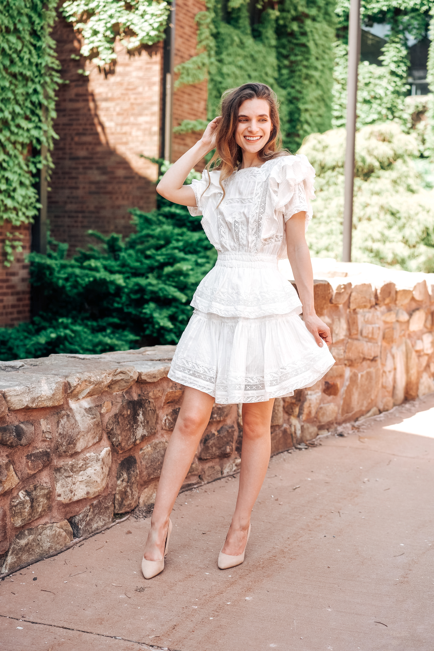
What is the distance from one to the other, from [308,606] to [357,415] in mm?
2711

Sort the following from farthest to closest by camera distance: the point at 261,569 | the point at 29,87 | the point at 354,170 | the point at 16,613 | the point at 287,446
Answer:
the point at 354,170 > the point at 29,87 > the point at 287,446 > the point at 261,569 > the point at 16,613

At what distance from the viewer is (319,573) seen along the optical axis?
2.37 meters

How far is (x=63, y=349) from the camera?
21.1ft

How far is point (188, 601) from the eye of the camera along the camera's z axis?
6.95ft

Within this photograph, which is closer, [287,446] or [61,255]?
[287,446]

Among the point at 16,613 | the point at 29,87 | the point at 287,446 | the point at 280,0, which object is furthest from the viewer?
the point at 280,0

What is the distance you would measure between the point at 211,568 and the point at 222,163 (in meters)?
1.53

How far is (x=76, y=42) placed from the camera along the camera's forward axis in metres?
9.38

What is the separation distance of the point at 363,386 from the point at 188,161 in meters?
2.81

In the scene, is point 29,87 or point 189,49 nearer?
point 29,87

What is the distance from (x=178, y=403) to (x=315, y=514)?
2.68 ft

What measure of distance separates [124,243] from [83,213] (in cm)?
228

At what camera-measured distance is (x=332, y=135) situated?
41.3 ft

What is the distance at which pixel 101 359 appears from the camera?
118 inches

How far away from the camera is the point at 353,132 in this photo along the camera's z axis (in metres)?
6.72

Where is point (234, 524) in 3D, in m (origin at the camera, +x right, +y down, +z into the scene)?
(0.07, 0.75, 2.43)

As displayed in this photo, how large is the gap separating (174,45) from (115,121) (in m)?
1.38

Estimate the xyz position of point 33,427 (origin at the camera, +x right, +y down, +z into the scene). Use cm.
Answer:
(-66, 37, 231)

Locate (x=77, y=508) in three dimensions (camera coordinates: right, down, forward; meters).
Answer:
(-0.55, 0.72, 2.51)

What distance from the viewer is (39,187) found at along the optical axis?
24.6 ft

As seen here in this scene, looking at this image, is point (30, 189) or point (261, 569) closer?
point (261, 569)

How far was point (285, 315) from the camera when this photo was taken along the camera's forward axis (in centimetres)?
234
